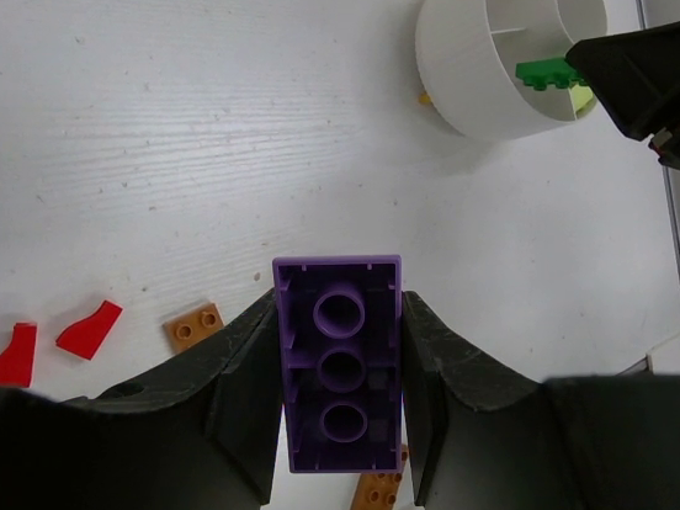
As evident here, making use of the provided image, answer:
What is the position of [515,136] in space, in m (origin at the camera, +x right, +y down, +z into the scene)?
(0.143, -0.097, 0.385)

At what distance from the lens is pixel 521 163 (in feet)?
1.53

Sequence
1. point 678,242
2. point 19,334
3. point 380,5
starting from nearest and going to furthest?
point 19,334 < point 380,5 < point 678,242

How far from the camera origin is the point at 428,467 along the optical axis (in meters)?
0.07

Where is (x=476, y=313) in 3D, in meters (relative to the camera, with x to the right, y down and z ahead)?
(0.122, 0.052, 0.427)

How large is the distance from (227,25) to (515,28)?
0.20m

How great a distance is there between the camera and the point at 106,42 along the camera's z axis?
0.935 feet

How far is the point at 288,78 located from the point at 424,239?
0.17 m

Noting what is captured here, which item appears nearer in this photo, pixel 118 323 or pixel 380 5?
pixel 118 323

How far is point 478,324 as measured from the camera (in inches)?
16.89

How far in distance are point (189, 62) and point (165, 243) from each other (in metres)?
0.12

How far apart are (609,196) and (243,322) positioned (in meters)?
0.55

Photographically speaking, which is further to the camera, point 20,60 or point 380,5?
point 380,5

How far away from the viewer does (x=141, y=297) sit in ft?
0.95

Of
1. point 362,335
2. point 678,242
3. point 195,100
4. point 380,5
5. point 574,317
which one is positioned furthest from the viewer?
point 678,242

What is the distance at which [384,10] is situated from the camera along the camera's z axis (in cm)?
38.7

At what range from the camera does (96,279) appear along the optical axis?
27.9 centimetres

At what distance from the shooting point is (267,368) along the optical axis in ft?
0.38

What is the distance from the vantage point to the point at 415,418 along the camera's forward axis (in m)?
0.09

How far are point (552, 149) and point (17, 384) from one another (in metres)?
0.49

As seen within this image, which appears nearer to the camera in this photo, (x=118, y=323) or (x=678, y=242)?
(x=118, y=323)

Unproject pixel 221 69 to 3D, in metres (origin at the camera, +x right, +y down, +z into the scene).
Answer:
(-0.078, -0.123, 0.319)

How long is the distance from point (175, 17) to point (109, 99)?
2.74 inches
